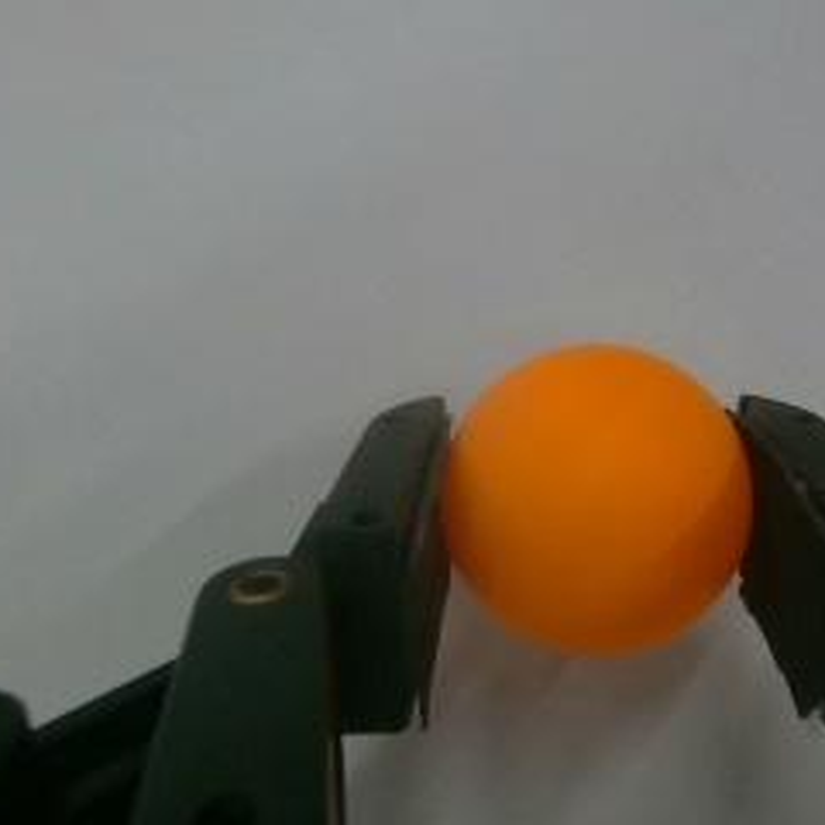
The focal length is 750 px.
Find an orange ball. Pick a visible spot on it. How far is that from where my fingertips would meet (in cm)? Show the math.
Where the fingertips would meet: at (583, 462), depth ≈ 11.4 cm
Orange ball: at (596, 482), depth ≈ 7.0 cm
Forward = object depth - fingertip depth = 7.0 - 11.4 = -4.4 cm
Right of the fingertips ≈ -0.2 cm
Down from the fingertips ≈ -0.1 cm
Distance = sqrt(forward^2 + right^2 + down^2) = sqrt((-4.4)^2 + (-0.2)^2 + (-0.1)^2) = 4.4 cm
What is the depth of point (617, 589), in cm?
7.3
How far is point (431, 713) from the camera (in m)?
0.109
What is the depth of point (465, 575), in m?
0.083
